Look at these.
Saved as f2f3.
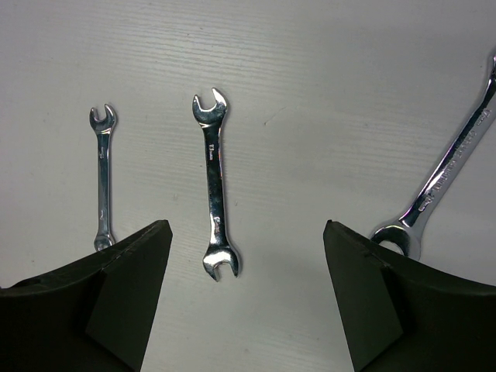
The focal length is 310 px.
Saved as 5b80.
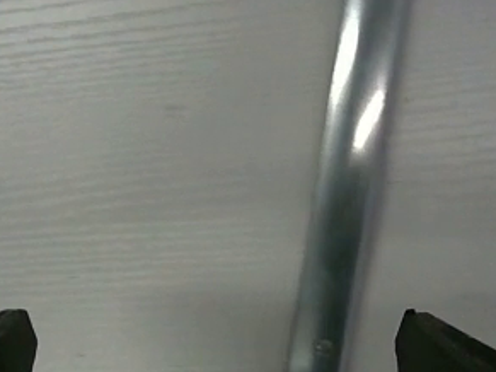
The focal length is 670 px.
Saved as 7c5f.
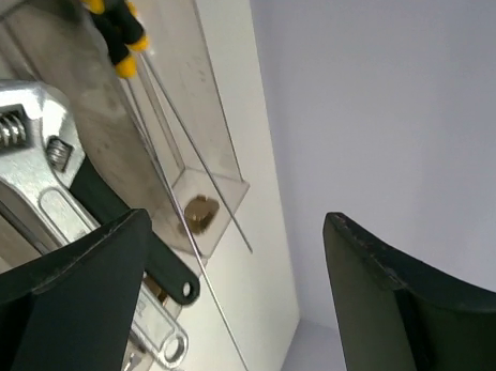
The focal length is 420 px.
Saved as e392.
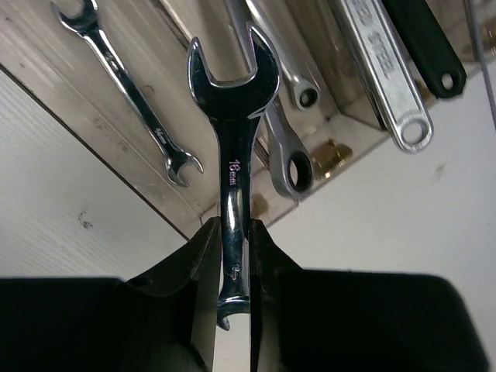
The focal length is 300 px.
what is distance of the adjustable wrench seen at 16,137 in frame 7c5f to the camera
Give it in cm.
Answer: 19.7
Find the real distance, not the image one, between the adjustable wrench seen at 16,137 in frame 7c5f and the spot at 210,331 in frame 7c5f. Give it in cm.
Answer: 40.7
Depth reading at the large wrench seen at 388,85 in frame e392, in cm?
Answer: 19.0
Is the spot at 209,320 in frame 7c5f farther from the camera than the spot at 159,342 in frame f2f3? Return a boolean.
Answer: true
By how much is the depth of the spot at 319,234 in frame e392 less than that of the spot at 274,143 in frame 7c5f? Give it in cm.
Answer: 28.7
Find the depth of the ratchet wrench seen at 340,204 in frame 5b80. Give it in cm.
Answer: 19.6
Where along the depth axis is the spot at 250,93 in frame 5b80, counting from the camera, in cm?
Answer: 19.6
